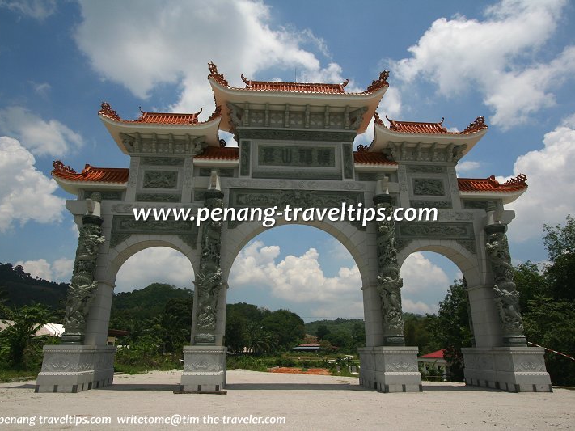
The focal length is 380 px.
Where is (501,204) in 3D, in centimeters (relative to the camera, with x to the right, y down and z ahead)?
(667, -33, 1196)

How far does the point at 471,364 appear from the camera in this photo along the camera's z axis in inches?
455

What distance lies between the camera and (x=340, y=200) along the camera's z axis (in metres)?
11.4

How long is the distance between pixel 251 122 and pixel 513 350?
968 cm

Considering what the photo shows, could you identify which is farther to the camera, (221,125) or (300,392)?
(221,125)

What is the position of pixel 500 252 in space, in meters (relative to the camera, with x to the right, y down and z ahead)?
(6.02, 1.05, 10.83)

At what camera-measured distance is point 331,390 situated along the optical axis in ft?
33.7

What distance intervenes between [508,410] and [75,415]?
7.29m

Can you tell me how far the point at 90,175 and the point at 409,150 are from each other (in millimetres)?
9845

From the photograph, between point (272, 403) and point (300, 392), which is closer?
point (272, 403)

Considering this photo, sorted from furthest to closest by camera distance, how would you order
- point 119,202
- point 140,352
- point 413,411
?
point 140,352 > point 119,202 > point 413,411

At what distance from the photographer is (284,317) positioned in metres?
72.0

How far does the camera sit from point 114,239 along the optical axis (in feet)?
35.5

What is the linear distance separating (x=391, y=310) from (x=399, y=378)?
1633mm

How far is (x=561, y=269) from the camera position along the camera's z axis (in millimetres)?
17759

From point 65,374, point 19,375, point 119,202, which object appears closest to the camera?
point 65,374

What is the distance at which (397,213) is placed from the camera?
11.4 meters

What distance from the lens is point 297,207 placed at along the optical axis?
36.6ft

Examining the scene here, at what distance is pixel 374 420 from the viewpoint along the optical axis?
18.9 ft

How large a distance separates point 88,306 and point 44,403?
318 centimetres

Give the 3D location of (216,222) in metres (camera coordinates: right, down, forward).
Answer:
(-1.95, 0.19, 10.42)

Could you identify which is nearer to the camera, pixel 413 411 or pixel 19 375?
pixel 413 411

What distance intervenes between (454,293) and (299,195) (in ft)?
53.7
